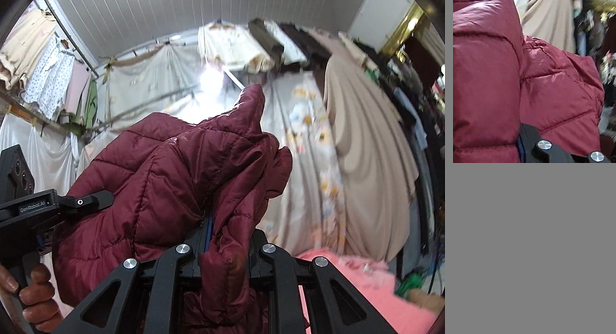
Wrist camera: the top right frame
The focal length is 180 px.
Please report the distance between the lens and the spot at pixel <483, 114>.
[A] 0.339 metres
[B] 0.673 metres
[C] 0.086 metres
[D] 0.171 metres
C
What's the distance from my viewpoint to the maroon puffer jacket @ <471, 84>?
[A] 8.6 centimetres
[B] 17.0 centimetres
A
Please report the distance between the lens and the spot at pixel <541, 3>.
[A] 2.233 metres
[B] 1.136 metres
B
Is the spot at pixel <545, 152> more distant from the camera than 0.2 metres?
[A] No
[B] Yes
A
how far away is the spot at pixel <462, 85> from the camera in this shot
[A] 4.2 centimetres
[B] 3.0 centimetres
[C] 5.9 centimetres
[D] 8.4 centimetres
D
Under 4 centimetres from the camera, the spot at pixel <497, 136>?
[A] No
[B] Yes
A
